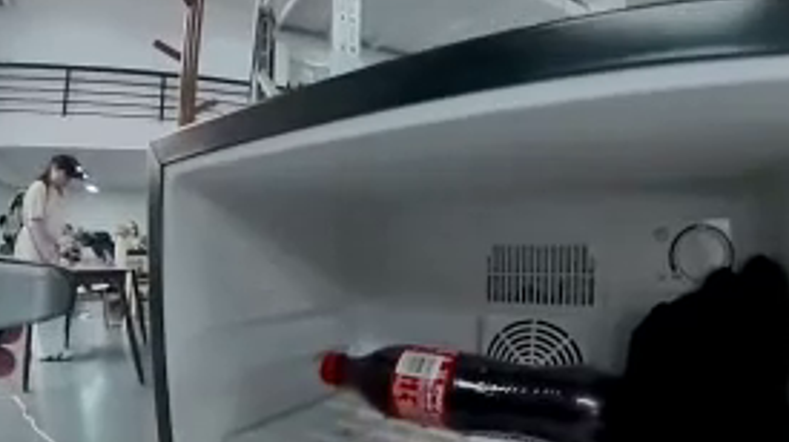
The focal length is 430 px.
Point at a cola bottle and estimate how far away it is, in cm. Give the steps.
Position in the image: (411, 383)
Edges: (459, 430), (471, 354)
Size in pixels = sqrt((471 - 459)^2 + (430 - 354)^2) = 77 px
Physical size: about 5.6 cm
Depth = focal length * physical size / size in pixels = 430 * 5.6 / 77 = 31.3 cm
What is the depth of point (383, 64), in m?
0.170
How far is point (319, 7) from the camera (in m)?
1.158
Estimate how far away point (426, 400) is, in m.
0.304
